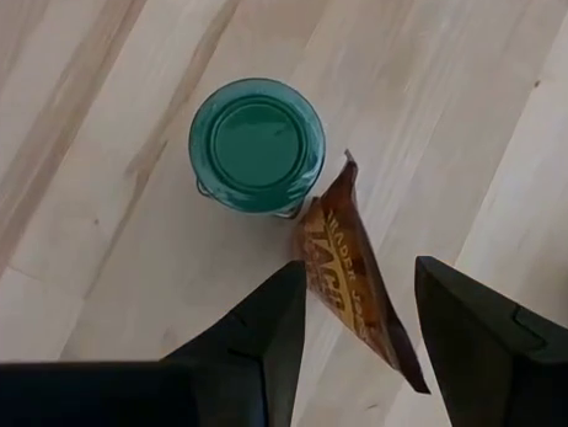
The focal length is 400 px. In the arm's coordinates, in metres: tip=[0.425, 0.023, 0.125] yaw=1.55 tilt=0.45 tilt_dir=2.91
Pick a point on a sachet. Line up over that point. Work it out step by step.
Sachet: pixel (355, 295)
Where the gripper would land: (339, 268)
Gap right in the image ≈ 0.006 m
Gap up in the image ≈ -0.010 m
Image right, in the arm's axes = (cos(yaw), sin(yaw)) = (cos(1.55), sin(1.55)) = (0.021, 1.000)
Image up, in the arm's axes = (-sin(yaw), cos(yaw)) = (-1.000, 0.021)
Move = gap right × image right + gap up × image up = 0.006 × (0.021, 1.000) + (-0.010) × (-1.000, 0.021) = (0.010, 0.006) m
New position = tip + move = (0.425, 0.023) + (0.010, 0.006) = (0.435, 0.029) m
Length of the move = √(0.010² + 0.006²) = 0.012 m
Lined up before the move (within 0.02 m)? 0.012 < 0.02, so yes
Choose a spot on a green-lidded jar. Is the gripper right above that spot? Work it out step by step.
Green-lidded jar: pixel (256, 145)
Where the gripper would land: (339, 268)
Gap right in the image ≈ -0.028 m
Gap up in the image ≈ 0.039 m
Image right, in the arm's axes = (cos(yaw), sin(yaw)) = (cos(1.55), sin(1.55)) = (0.021, 1.000)
Image up, in the arm's axes = (-sin(yaw), cos(yaw)) = (-1.000, 0.021)
Move = gap right × image right + gap up × image up = -0.028 × (0.021, 1.000) + 0.039 × (-1.000, 0.021) = (-0.040, -0.027) m
New position = tip + move = (0.425, 0.023) + (-0.040, -0.027) = (0.385, -0.004) m
Length of the move = √((-0.040)² + (-0.027)²) = 0.048 m
Lined up (within 0.02 m)? 0.048 ≥ 0.02, so no
